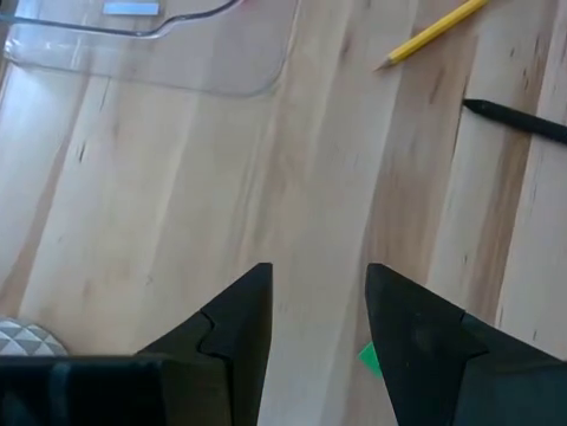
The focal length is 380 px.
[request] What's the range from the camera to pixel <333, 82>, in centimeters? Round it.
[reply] 26 centimeters or so.
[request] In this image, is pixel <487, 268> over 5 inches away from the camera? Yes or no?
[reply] Yes
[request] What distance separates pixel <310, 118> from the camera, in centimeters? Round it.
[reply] 26 centimeters or so.
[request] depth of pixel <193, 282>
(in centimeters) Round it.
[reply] The camera is 26 centimeters from pixel <193, 282>.
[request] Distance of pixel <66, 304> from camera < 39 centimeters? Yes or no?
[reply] Yes
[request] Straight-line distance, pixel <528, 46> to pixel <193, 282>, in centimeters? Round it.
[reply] It comes to 27 centimeters.
